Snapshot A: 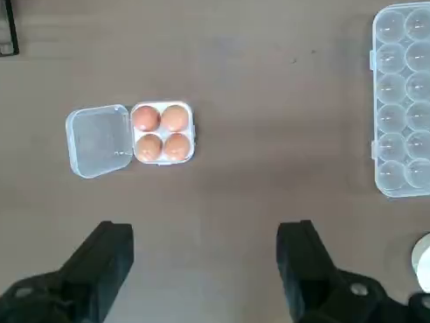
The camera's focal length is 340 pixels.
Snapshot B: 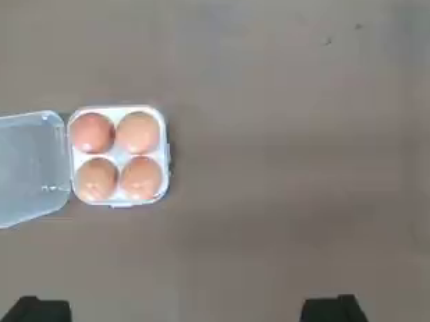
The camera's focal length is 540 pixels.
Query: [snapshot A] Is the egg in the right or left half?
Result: left
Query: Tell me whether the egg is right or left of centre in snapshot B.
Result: left
